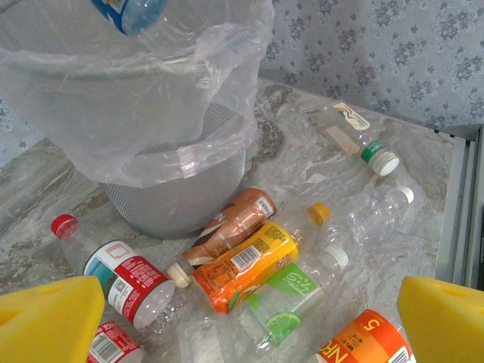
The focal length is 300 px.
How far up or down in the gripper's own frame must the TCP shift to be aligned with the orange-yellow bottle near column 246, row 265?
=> down: 0.163 m
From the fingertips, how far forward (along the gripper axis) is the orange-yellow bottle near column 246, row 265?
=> 0.199 m
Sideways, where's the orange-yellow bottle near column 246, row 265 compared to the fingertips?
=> left: 0.003 m
